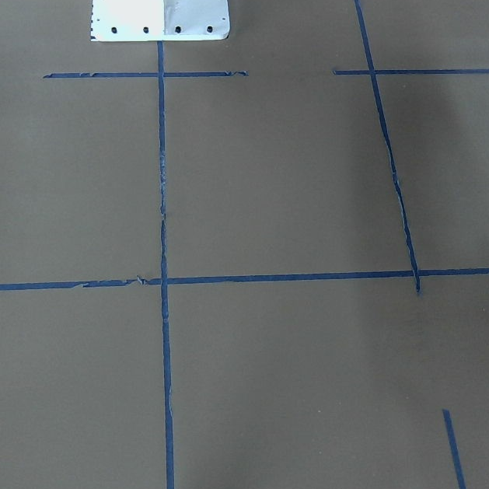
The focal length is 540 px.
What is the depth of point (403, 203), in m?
0.913
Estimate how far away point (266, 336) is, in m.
0.809
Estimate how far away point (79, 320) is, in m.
0.808
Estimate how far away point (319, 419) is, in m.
0.760
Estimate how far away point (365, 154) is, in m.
0.953
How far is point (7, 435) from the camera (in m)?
0.738
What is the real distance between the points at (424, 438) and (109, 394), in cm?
44.5
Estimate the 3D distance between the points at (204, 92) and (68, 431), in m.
0.606
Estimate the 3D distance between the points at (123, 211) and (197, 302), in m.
0.194
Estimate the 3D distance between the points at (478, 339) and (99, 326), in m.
0.572
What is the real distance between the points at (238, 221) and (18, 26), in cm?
57.1
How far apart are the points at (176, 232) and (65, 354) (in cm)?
24.9
